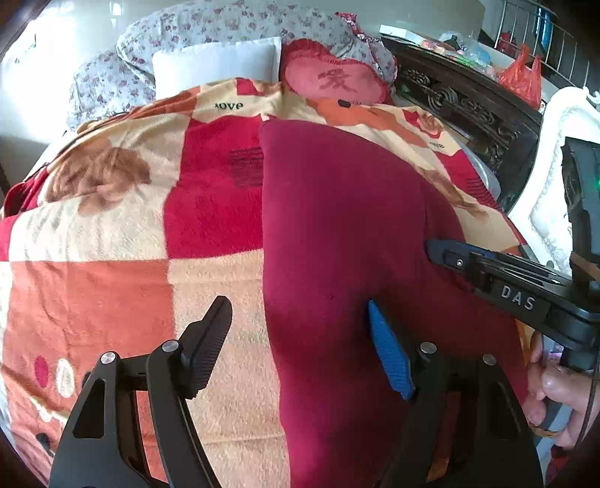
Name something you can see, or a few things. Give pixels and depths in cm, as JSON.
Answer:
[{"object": "heart-shaped cushion", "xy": [334, 83], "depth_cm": 58.5}, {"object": "dark red garment", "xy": [338, 233], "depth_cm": 12.2}]

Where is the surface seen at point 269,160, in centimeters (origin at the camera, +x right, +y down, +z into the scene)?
(-1.7, -5.5, 14.0)

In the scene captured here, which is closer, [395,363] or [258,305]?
[395,363]

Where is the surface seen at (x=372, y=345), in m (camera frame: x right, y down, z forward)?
(0.038, 0.050, 0.103)

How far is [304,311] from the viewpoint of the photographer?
10.6 cm

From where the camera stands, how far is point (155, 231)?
15.9 centimetres

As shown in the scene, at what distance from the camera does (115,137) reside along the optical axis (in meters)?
0.228

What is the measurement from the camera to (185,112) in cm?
29.8

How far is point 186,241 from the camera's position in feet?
0.526

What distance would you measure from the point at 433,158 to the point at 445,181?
7.1 centimetres

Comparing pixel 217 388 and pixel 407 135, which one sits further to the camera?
pixel 407 135

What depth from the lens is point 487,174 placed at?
1.693 feet

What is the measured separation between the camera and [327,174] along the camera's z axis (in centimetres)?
13.6

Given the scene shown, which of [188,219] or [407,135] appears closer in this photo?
[188,219]

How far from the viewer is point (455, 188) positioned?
35.4cm

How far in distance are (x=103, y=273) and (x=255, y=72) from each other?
63.9cm

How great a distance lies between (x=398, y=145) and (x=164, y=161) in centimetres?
38.9

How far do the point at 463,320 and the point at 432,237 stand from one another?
0.068 meters
